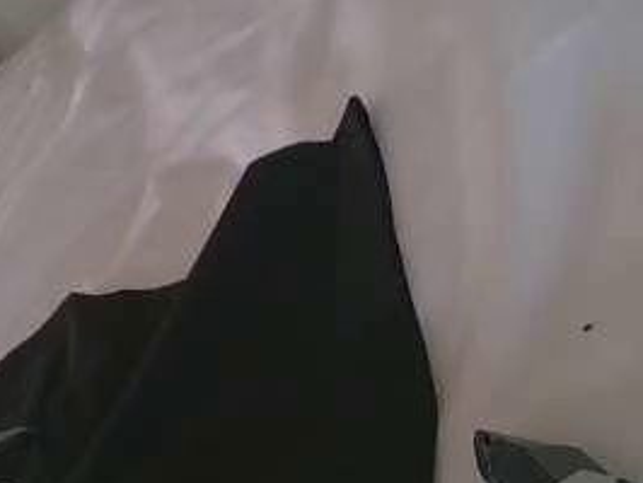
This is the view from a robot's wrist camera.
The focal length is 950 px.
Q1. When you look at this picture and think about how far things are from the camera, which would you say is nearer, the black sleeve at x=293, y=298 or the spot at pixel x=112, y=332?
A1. The black sleeve at x=293, y=298

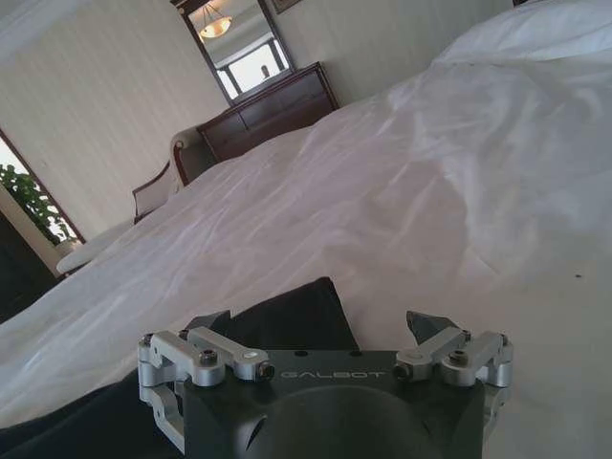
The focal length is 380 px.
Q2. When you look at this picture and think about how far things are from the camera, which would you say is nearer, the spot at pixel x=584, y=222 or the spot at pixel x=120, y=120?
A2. The spot at pixel x=584, y=222

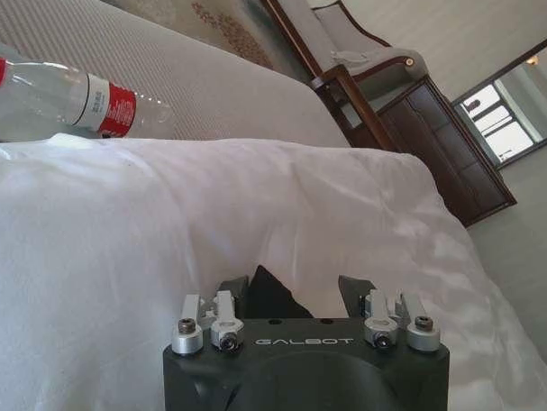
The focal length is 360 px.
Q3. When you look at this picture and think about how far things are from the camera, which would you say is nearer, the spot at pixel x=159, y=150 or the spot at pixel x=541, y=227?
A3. The spot at pixel x=159, y=150

